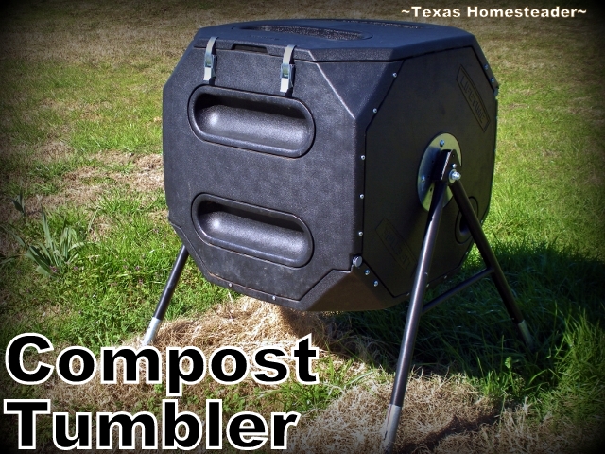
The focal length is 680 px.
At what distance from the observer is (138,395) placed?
8.52 ft

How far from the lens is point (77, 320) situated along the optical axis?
3010 millimetres

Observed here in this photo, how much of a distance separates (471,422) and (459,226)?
69cm

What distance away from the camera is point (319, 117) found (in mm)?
1869

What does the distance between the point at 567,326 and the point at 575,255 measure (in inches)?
26.7

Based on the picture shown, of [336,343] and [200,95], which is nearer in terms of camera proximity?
[200,95]

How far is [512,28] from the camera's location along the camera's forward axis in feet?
30.4

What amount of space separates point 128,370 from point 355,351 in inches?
35.7

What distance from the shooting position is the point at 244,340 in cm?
287

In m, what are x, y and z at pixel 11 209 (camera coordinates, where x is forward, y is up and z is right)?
(4.18, 0.11, -1.78)

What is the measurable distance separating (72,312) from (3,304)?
0.36 m

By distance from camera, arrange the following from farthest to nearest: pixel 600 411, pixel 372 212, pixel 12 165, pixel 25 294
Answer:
pixel 12 165, pixel 25 294, pixel 600 411, pixel 372 212

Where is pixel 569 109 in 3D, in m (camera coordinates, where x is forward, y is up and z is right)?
(6.11, 1.05, 2.39)

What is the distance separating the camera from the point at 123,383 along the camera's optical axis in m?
2.63

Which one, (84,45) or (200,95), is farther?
(84,45)

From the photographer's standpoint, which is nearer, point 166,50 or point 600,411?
point 600,411

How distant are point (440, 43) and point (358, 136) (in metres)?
0.49

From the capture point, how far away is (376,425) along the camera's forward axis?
2.39 meters

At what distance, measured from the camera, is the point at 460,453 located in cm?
227

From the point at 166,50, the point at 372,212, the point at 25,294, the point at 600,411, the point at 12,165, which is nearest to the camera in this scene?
the point at 372,212

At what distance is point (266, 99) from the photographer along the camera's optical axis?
6.47ft

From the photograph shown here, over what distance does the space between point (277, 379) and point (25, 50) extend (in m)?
7.33

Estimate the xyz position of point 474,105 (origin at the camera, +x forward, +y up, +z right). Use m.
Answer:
(2.30, 0.41, 0.58)
